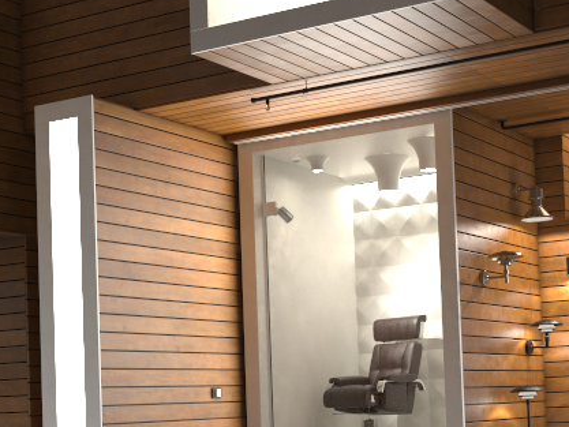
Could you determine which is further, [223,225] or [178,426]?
[223,225]

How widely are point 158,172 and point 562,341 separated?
3.80 meters

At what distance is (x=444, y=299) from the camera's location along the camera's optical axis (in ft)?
30.3

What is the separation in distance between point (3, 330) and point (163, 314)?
4.94 ft

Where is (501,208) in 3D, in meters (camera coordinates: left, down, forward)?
(-1.81, -0.05, 10.06)

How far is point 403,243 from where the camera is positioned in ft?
37.4

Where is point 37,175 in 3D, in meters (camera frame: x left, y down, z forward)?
(1.84, -0.27, 9.30)

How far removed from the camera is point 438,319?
36.4ft

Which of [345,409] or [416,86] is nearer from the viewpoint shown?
[416,86]

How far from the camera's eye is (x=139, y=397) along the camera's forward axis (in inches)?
358

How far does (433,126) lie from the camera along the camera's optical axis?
958 centimetres

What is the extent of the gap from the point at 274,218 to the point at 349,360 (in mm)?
1700

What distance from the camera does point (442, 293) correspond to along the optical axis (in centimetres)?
925

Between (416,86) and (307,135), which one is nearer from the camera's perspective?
(416,86)

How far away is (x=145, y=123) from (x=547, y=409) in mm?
4252

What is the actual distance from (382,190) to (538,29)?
126 inches

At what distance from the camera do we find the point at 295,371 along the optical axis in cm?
1057

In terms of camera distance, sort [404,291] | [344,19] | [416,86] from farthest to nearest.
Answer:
[404,291], [416,86], [344,19]

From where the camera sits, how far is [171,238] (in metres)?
9.65

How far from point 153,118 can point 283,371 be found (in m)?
2.44

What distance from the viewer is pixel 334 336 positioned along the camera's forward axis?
11.2 meters

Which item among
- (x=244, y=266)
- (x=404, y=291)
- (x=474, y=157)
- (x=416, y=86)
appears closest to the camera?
(x=416, y=86)

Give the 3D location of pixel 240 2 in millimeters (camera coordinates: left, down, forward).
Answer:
(282, -1400, 8331)
